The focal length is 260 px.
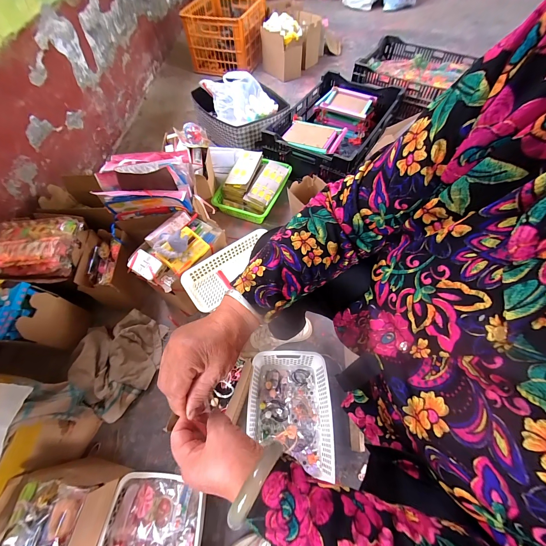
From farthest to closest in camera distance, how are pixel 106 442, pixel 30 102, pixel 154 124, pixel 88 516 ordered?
pixel 154 124 > pixel 30 102 > pixel 106 442 > pixel 88 516

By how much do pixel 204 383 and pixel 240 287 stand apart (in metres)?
0.110

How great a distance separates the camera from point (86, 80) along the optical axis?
1179 millimetres

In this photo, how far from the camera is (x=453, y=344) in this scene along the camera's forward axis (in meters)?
0.211

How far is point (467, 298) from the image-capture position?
0.205 meters

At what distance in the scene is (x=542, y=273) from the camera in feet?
0.473

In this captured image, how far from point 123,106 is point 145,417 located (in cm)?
162.8

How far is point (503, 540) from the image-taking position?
0.633 feet

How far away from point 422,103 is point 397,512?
1510 millimetres

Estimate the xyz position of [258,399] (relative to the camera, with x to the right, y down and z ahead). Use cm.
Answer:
(-3.9, 34.6, 70.7)

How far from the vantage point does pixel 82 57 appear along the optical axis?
115.2 centimetres

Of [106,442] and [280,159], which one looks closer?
[106,442]

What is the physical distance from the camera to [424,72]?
4.195 feet

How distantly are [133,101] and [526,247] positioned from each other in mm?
2003

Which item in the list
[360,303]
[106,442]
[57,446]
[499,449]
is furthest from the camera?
[106,442]

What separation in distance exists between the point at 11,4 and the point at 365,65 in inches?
54.20

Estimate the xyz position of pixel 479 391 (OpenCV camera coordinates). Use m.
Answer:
(0.155, 0.090, 0.194)

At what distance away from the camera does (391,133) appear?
0.924 meters

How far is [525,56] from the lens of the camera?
6.03 inches

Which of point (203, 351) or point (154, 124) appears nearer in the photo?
point (203, 351)

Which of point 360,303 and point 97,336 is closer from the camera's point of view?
point 360,303

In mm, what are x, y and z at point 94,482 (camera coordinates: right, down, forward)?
(-346, 406, 500)

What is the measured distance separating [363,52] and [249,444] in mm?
2590
